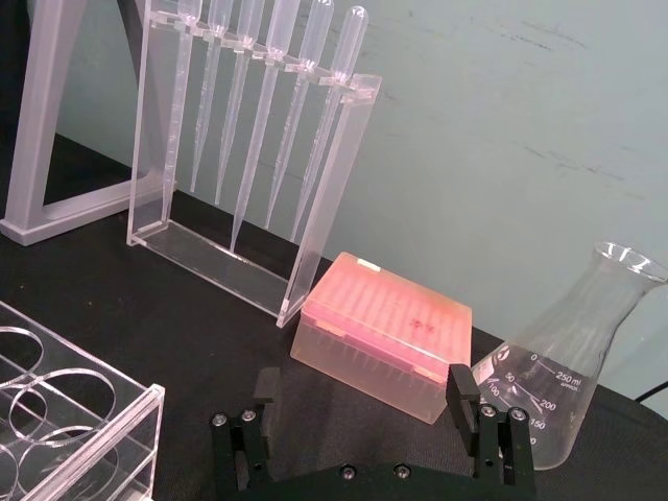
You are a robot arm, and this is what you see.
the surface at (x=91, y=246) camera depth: 33.5 centimetres
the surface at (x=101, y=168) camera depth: 45.1 centimetres
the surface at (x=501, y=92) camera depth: 56.6 centimetres
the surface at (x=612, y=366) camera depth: 67.2 centimetres
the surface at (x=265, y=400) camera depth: 15.5 centimetres
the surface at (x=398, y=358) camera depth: 26.6 centimetres
